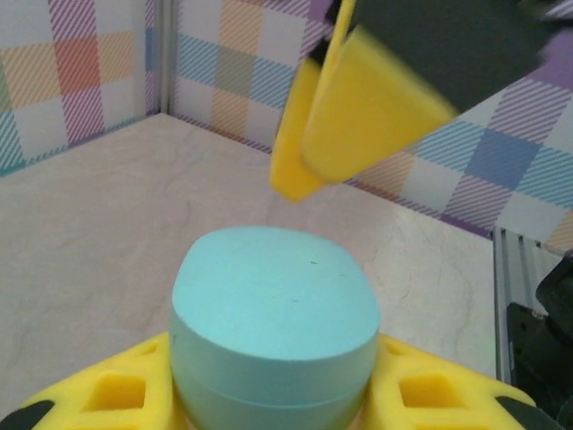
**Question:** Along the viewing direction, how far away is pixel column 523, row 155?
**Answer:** 65.5 centimeters.

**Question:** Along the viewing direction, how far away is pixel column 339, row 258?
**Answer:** 8.3 centimeters.

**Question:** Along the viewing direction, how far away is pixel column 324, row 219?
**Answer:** 63.2 centimeters.

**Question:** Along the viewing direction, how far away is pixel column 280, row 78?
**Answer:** 76.2 centimeters.

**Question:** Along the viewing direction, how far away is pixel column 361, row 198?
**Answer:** 71.5 centimeters.

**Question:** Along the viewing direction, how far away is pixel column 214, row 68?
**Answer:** 80.7 centimeters.

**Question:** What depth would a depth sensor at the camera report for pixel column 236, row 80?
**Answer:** 80.1 centimeters.

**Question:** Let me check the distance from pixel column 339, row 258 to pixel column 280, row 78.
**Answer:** 73.4 centimeters.

